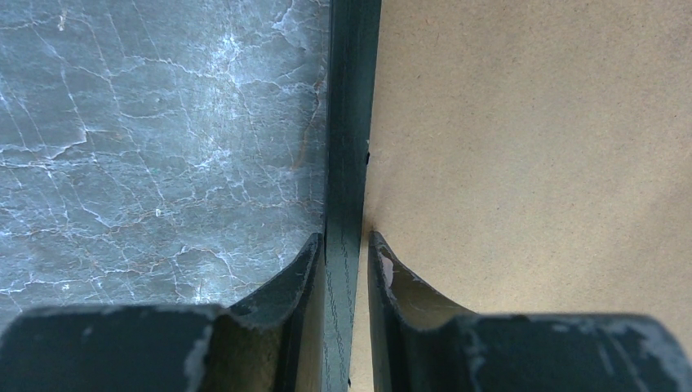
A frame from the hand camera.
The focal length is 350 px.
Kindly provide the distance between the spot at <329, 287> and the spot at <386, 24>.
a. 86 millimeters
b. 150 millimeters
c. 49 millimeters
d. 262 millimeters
a
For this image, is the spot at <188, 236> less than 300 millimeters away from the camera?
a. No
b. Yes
b
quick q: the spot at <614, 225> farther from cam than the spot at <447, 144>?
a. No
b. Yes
b
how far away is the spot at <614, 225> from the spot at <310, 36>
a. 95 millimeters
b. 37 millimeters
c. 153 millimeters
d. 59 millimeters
c
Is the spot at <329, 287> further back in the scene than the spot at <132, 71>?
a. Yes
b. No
b
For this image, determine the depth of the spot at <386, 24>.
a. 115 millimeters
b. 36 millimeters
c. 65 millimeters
a
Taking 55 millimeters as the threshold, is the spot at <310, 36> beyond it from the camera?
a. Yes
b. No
a
